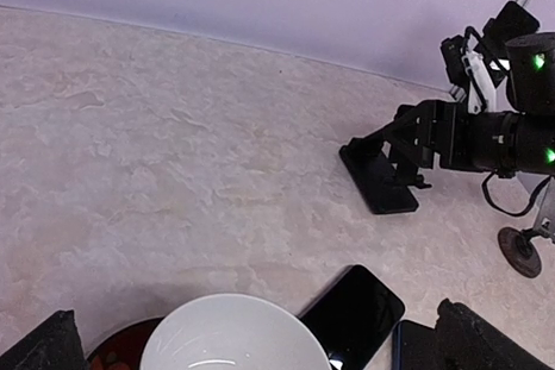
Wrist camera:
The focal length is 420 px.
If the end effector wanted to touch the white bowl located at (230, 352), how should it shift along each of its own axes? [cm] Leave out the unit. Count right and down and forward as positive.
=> (-1.6, 15.7, 9.8)
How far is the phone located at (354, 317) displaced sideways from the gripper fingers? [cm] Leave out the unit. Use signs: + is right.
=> 8.9
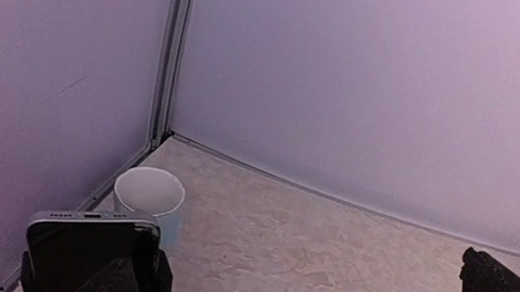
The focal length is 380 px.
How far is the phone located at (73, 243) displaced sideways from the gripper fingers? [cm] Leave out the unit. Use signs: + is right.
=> -10.8
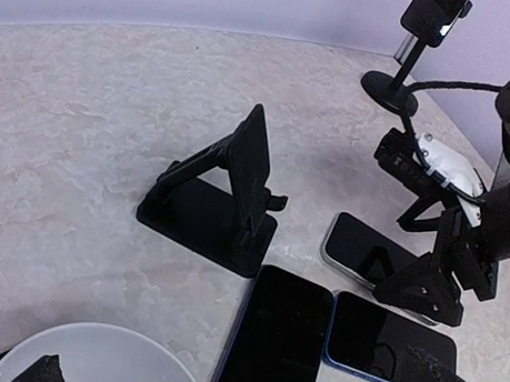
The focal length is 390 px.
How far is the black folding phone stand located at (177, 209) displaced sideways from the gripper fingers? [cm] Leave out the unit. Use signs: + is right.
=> -4.3
